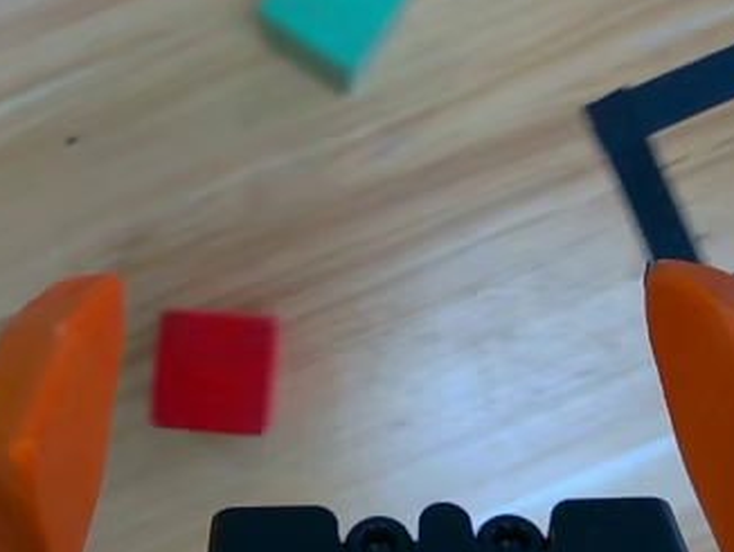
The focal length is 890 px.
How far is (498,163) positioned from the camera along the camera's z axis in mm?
346

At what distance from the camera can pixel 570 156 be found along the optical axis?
0.348 metres

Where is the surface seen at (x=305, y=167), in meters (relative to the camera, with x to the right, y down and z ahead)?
(-0.024, -0.042, 0.343)

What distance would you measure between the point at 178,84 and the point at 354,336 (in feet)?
0.392

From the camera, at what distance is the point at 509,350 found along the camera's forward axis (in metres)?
0.346

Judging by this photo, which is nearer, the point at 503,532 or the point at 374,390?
the point at 503,532

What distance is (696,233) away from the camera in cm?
35.0

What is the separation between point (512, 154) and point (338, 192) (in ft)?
0.227

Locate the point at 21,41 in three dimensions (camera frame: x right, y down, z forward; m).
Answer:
(-0.135, -0.092, 0.338)

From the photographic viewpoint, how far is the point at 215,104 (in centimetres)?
34.2

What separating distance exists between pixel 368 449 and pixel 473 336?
0.195 ft

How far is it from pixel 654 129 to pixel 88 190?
222 millimetres

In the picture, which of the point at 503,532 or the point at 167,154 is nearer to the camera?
the point at 503,532

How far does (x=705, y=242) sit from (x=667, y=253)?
16 millimetres

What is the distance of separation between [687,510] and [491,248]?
125mm

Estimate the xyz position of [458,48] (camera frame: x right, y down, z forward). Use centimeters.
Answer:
(3.5, -8.9, 34.6)

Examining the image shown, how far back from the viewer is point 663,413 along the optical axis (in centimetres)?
34.8

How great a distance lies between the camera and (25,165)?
33.8 cm

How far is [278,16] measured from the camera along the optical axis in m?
0.302

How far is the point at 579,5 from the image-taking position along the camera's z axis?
13.72 inches
